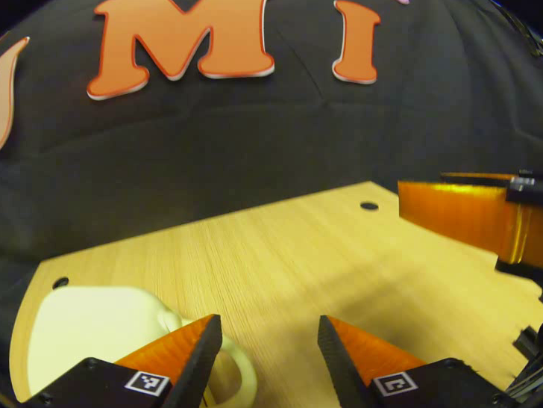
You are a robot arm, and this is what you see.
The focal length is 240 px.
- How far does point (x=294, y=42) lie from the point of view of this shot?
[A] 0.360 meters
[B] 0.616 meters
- [A]
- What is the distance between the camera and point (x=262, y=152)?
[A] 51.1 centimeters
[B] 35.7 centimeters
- [A]
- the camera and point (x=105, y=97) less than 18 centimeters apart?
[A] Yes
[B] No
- [B]
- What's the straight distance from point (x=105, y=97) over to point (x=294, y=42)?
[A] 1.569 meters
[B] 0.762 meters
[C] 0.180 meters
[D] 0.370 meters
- [D]
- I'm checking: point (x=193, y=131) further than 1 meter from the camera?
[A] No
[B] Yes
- [A]
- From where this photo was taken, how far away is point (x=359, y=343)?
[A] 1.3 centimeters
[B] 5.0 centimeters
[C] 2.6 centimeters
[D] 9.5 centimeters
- [D]
